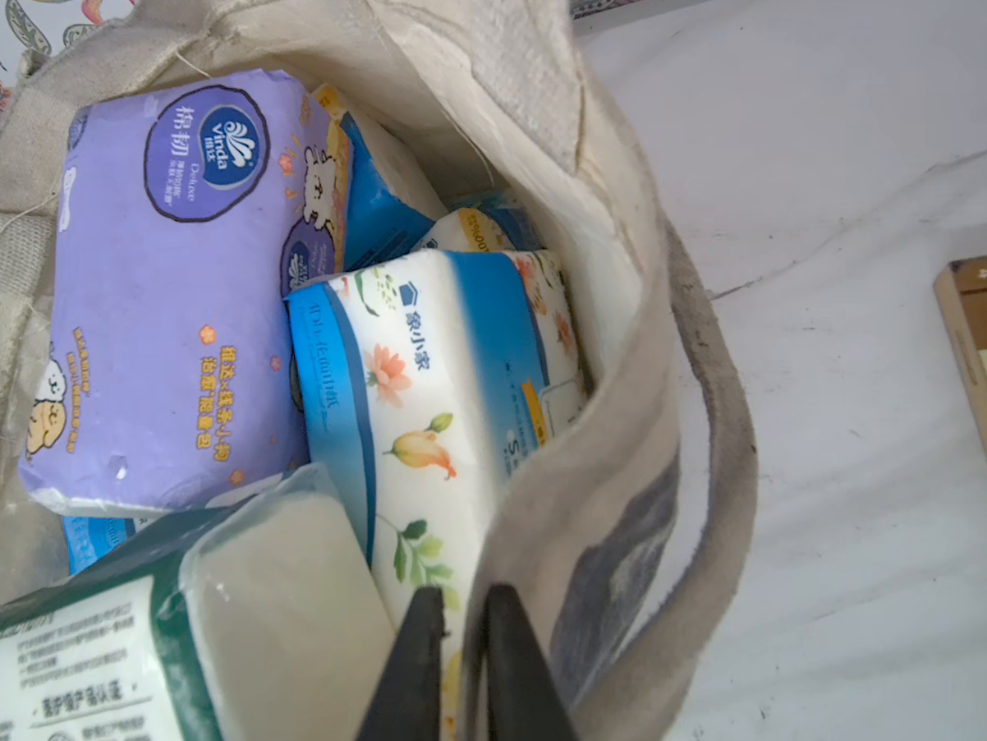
(1) If I tell the robot to shift its gripper leftward in the camera frame, will that help it reach the green-white pack at (73, 697)?
Solution: yes
(2) Once the picture is rotated 180 degrees, which would have the smaller top-origin y pixel value, the green-white pack at (73, 697) or the lilac pack at (176, 312)?
Solution: the green-white pack
(3) If the robot turns its camera a little to the left, does the lilac pack at (176, 312) move toward the middle of the view?
Solution: yes
